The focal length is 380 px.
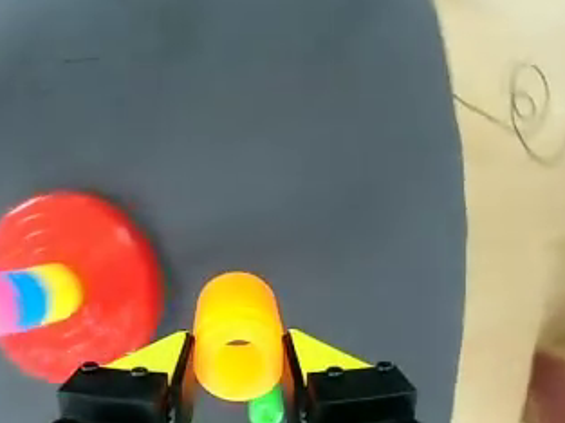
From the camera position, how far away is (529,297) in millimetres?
1084

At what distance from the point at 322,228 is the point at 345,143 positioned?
0.07 metres

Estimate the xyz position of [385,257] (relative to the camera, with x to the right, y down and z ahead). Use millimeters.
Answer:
(88, 39, 317)

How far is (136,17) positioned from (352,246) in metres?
0.29

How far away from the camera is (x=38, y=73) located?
30.5 centimetres

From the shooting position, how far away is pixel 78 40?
12.19 inches

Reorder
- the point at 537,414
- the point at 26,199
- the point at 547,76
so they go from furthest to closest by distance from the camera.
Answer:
the point at 547,76 → the point at 537,414 → the point at 26,199

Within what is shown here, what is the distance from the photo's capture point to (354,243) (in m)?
0.32

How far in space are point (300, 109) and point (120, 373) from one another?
27.4cm

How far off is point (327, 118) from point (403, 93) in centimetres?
7.7

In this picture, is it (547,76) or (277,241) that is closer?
(277,241)

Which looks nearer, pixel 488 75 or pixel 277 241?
pixel 277 241

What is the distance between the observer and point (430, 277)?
1.043 feet

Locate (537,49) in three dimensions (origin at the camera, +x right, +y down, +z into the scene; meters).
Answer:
(0.989, -0.599, 1.127)

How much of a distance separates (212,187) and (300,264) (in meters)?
0.10

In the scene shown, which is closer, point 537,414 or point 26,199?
point 26,199

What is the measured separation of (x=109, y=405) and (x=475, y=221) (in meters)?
1.19

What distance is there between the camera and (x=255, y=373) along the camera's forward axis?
105 mm

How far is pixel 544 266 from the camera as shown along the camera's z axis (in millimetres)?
1090

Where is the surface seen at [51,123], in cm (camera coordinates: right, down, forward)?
(-21.6, -8.2, 30.5)

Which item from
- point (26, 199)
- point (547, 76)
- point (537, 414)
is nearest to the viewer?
point (26, 199)

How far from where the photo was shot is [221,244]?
31.1 cm

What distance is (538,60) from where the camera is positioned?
112.4cm
